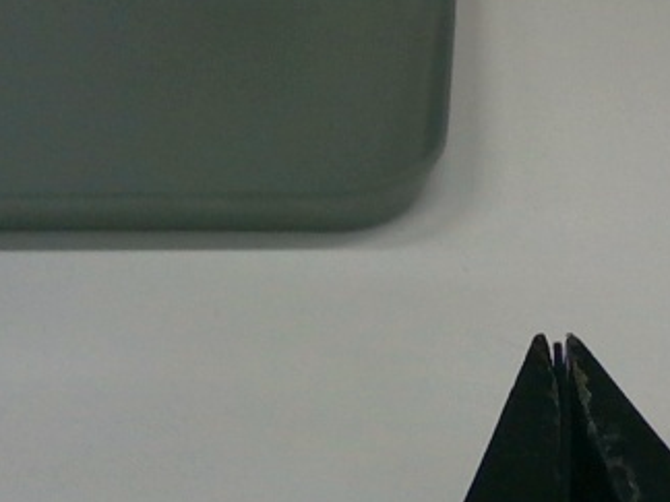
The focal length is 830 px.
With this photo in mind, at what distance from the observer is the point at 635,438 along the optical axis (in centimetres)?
7.8

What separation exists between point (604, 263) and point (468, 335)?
0.167 ft

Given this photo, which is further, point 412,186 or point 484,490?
point 412,186

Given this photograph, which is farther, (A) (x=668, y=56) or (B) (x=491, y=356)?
(A) (x=668, y=56)

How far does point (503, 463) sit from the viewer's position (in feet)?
0.252

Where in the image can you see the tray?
(108, 77)

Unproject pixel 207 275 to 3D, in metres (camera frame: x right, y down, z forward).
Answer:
(-0.035, 0.006, 0.243)

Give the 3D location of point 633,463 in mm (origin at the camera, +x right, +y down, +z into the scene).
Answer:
(28, 20, 75)

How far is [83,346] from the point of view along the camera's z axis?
22.4 centimetres

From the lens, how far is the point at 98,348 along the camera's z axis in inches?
8.77

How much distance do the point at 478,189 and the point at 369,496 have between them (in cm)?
12.4

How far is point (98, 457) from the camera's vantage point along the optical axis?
0.191 meters

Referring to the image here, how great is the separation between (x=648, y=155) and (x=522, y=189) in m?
0.052

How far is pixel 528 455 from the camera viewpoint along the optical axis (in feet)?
0.254

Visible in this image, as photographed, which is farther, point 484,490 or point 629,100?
point 629,100

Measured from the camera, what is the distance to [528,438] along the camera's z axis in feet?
0.261

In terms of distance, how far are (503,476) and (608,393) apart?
1.7 centimetres

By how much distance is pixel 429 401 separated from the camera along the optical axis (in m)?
0.193
